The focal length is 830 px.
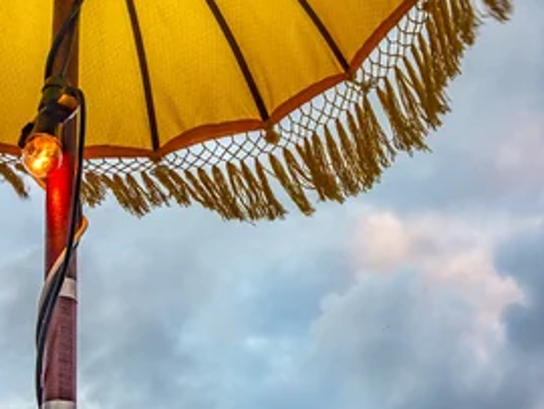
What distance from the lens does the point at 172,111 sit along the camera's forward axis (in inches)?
112

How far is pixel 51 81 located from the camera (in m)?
1.47

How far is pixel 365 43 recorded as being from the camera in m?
2.65

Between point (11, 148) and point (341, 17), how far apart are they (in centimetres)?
118

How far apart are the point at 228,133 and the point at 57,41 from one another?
136cm

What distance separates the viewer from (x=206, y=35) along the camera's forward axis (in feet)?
9.03

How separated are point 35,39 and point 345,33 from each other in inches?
40.1

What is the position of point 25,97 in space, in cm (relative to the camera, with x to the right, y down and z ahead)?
(-82, -36, 278)

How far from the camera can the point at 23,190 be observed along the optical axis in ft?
9.99

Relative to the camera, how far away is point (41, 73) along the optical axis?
2.78 m

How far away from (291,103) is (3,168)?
104 cm

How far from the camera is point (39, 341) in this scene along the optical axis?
1.30 meters

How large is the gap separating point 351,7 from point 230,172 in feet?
2.26

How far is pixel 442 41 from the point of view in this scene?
2580 millimetres

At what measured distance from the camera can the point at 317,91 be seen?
8.94 ft

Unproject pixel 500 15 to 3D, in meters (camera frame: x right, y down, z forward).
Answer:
(0.69, -0.57, 2.51)

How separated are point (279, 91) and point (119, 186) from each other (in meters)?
0.67

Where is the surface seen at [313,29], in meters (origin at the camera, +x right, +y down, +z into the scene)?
(0.13, -0.56, 2.68)
